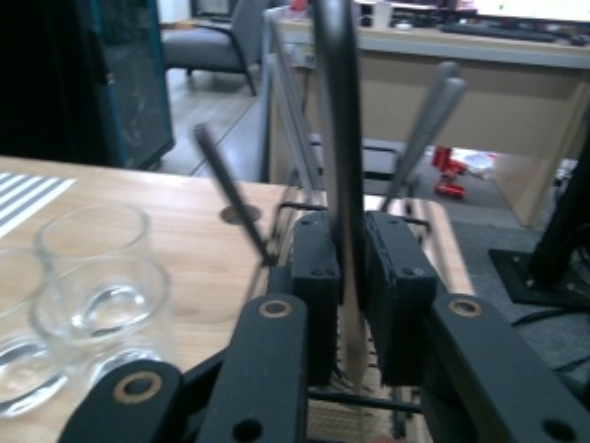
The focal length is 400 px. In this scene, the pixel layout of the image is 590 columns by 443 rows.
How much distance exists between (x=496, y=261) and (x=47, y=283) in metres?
1.547

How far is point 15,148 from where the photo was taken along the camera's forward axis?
1.453m

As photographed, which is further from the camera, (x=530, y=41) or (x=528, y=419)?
(x=530, y=41)

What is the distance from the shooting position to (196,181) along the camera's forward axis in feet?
1.804

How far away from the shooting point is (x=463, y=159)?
7.424ft

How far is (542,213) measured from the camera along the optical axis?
1775 mm

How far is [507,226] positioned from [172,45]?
2.630m

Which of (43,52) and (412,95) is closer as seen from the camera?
(43,52)

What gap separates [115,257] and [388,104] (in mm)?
1466

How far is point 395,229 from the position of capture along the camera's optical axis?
0.300ft

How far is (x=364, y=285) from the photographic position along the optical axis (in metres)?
0.091

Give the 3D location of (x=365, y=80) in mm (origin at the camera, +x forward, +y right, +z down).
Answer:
(1526, 275, -542)

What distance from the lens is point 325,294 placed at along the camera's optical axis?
0.078m

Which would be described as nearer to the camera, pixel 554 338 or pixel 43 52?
pixel 554 338

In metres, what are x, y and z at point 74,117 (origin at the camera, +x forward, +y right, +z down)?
(1.408, -0.755, -0.359)

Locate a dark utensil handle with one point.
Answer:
(342, 137)

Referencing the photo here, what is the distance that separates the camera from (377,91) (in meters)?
1.542

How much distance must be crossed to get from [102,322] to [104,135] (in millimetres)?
1433
